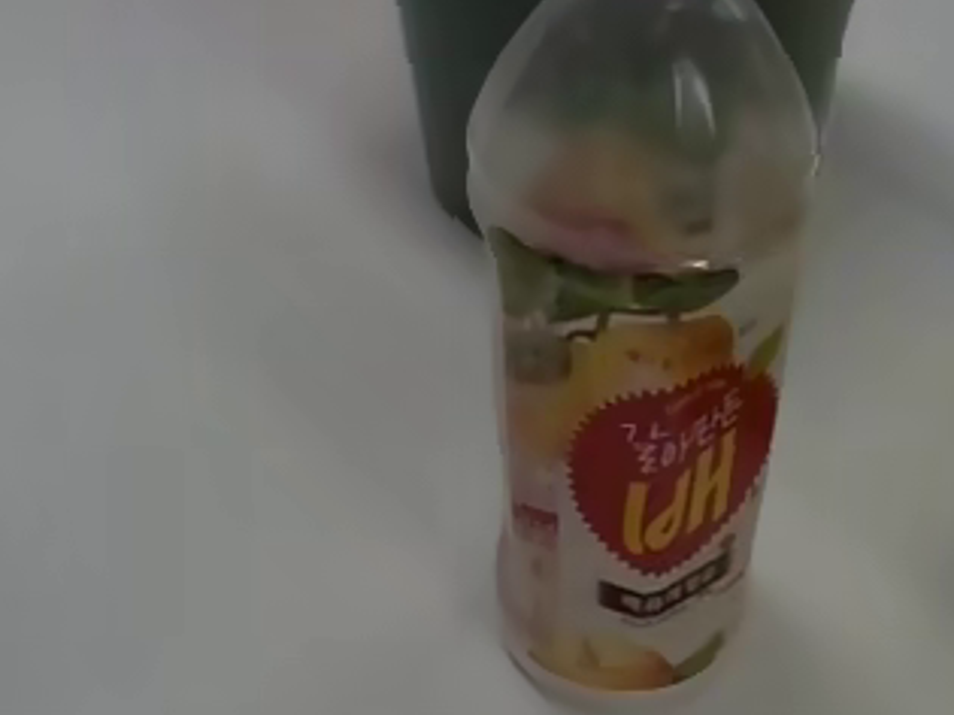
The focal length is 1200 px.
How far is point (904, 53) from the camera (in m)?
0.58
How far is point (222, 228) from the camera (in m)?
0.46
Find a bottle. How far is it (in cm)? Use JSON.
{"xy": [643, 180], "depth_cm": 20.6}
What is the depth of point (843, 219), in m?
0.48
